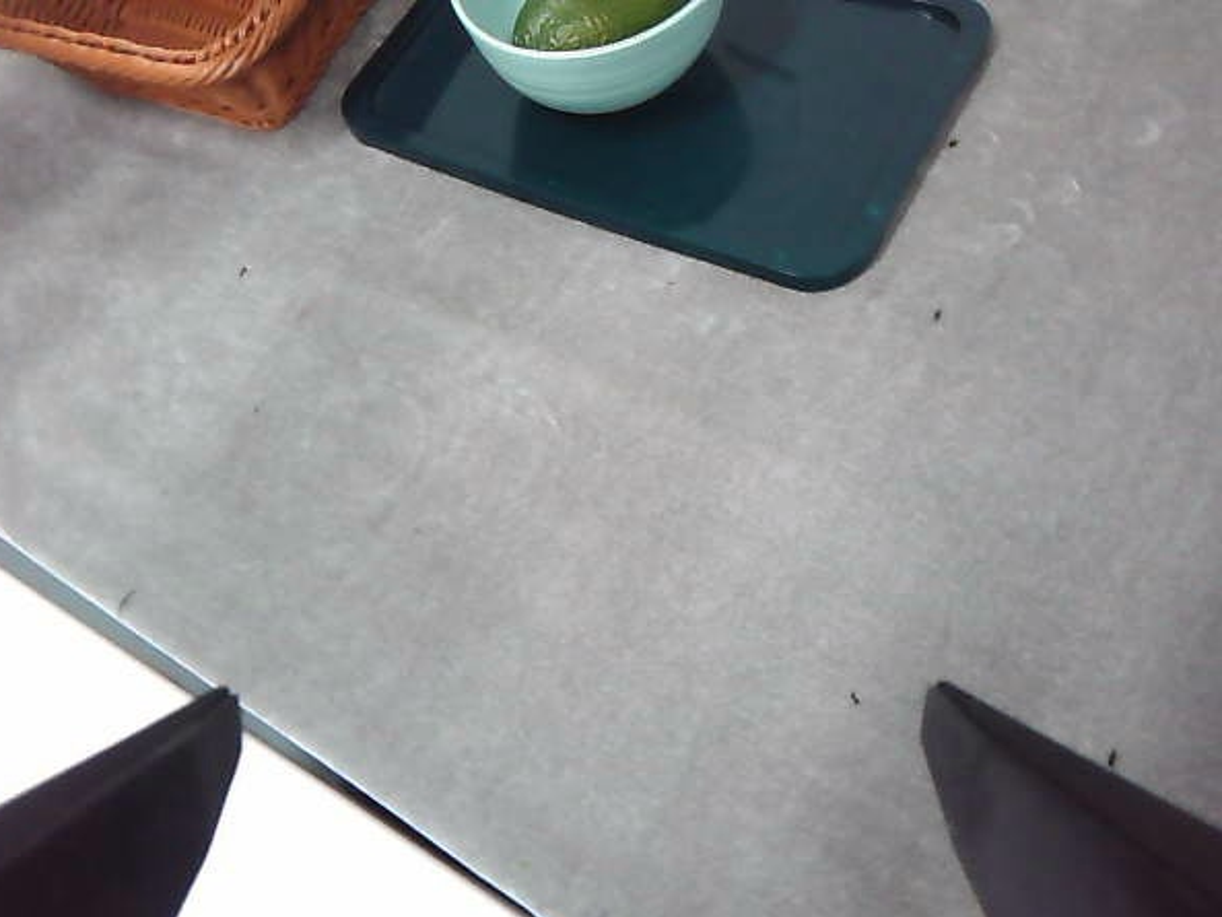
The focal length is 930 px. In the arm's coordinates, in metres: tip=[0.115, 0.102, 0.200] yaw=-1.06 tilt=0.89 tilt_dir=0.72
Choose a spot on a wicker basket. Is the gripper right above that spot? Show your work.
Wicker basket: at (242, 62)
Going straight down, the gripper lands at: (730, 872)
Offset right in the image ≈ -0.179 m
Offset up in the image ≈ 0.318 m
Image right, in the arm's axes = (cos(yaw), sin(yaw)) = (cos(-1.06), sin(-1.06)) = (0.489, -0.872)
Image up, in the arm's axes = (-sin(yaw), cos(yaw)) = (0.872, 0.489)
Move = offset right × image right + offset up × image up = -0.179 × (0.489, -0.872) + 0.318 × (0.872, 0.489) = (0.190, 0.312) m
Target = tip + move = (0.115, 0.102) + (0.190, 0.312) = (0.305, 0.414) m
Length of the move = √(0.190² + 0.312²) = 0.365 m
Lined up (within 0.02 m)? 0.365 ≥ 0.02, so no
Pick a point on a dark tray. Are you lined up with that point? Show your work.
Dark tray: at (773, 163)
Going straight down, the gripper lands at: (730, 872)
Offset right in the image ≈ 0.037 m
Offset up in the image ≈ 0.275 m
Image right, in the arm's axes = (cos(yaw), sin(yaw)) = (cos(-1.06), sin(-1.06)) = (0.489, -0.872)
Image up, in the arm's axes = (-sin(yaw), cos(yaw)) = (0.872, 0.489)
Move = offset right × image right + offset up × image up = 0.037 × (0.489, -0.872) + 0.275 × (0.872, 0.489) = (0.258, 0.102) m
Target = tip + move = (0.115, 0.102) + (0.258, 0.102) = (0.373, 0.204) m
Length of the move = √(0.258² + 0.102²) = 0.277 m
Lined up (within 0.02 m)? 0.277 ≥ 0.02, so no
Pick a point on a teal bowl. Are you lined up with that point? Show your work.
Teal bowl: at (613, 77)
Going straight down, the gripper lands at: (730, 872)
Offset right in the image ≈ -0.022 m
Offset up in the image ≈ 0.296 m
Image right, in the arm's axes = (cos(yaw), sin(yaw)) = (cos(-1.06), sin(-1.06)) = (0.489, -0.872)
Image up, in the arm's axes = (-sin(yaw), cos(yaw)) = (0.872, 0.489)
Move = offset right × image right + offset up × image up = -0.022 × (0.489, -0.872) + 0.296 × (0.872, 0.489) = (0.247, 0.164) m
Target = tip + move = (0.115, 0.102) + (0.247, 0.164) = (0.362, 0.266) m
Length of the move = √(0.247² + 0.164²) = 0.296 m
Lined up (within 0.02 m)? 0.296 ≥ 0.02, so no
